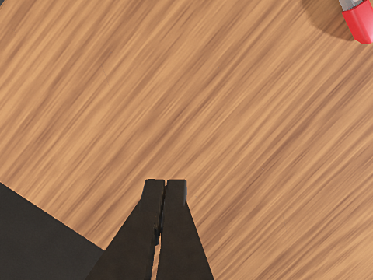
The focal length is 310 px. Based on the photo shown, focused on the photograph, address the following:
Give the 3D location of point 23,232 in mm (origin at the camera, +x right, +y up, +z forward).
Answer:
(-291, -165, 564)

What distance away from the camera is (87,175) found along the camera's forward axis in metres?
0.227

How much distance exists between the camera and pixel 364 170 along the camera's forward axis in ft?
0.784

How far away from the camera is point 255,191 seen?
23.8cm

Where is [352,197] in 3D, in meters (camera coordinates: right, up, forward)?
(0.134, -0.046, 0.245)

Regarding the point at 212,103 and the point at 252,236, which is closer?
the point at 212,103

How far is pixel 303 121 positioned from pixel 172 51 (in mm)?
107

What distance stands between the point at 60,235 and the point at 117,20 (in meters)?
0.540

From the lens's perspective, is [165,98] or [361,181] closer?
[165,98]

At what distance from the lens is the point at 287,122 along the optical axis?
224mm

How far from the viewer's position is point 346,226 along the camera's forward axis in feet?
0.827

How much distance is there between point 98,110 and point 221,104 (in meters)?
0.085

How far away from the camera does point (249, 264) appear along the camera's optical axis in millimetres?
257

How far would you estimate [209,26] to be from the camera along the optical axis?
0.667 ft

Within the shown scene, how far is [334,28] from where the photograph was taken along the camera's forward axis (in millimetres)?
208

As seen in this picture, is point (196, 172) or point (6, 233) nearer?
point (196, 172)

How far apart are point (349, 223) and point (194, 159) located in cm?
14.2

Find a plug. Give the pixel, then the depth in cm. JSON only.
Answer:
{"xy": [361, 20], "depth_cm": 19.3}
